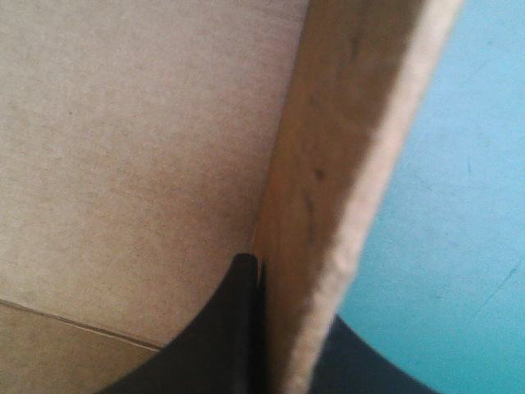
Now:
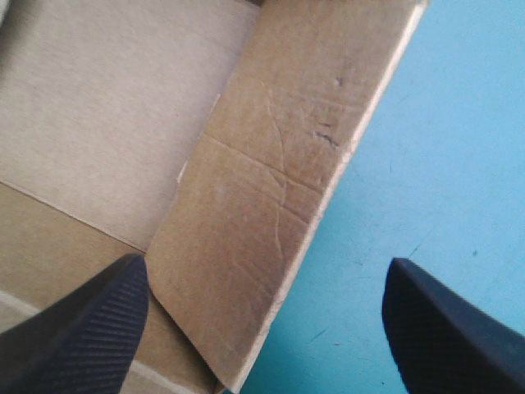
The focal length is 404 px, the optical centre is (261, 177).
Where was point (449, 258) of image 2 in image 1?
out of view
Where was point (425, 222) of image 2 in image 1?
[523, 234]
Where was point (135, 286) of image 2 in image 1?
on the gripper
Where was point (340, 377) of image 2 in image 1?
out of view
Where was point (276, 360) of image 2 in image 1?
out of view
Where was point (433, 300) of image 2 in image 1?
on the gripper
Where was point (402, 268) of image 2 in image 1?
on the gripper
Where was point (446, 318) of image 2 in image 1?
on the gripper
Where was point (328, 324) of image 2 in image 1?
hidden
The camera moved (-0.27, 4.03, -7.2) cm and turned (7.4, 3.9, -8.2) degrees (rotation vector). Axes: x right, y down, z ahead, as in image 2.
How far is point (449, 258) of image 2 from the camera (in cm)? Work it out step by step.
Match in image 1: out of view, so can't triangulate
Depth by eye ≈ 27.3 cm
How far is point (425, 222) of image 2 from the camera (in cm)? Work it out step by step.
Match in image 1: (523, 234)
Lens distortion: small
Without the rotation = (523, 234) rotated by (-7.4, -3.9, 8.2) degrees = (479, 320)
Parallax in y = 320 - 222 = 98 px
Pixels from centre = 320 - 177 = 143 px
Depth = (focal length * move down - pixels from centre * move ahead) / parallax = (404 * 4.03 - 143 * (-7.2)) / 98 = (1628.12 - (-1029.6)) / 98 = 2657.72 / 98 = 27.1 cm
